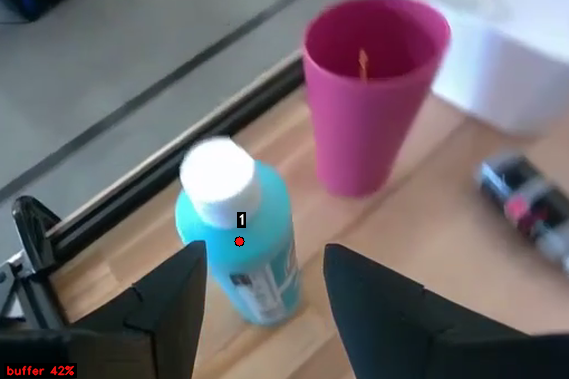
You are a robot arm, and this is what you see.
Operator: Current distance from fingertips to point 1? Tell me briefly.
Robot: Around 3.4 cm to point 1.
